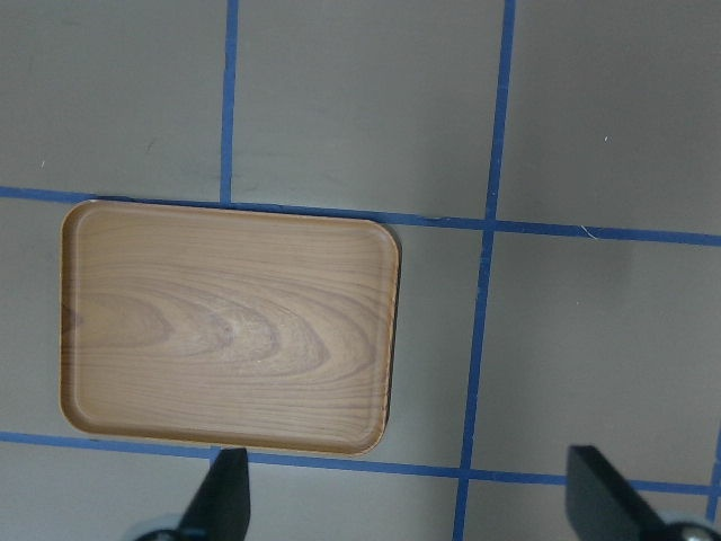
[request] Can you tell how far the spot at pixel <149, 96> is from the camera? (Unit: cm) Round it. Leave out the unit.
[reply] 47
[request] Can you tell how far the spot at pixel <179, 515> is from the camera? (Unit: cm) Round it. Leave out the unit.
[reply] 52
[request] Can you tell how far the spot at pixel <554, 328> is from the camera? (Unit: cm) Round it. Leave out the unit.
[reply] 49
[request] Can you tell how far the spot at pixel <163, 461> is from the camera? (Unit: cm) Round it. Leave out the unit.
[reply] 51
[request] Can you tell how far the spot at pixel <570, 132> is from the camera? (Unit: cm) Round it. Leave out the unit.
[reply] 47
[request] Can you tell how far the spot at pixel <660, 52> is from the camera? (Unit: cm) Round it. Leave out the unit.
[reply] 46
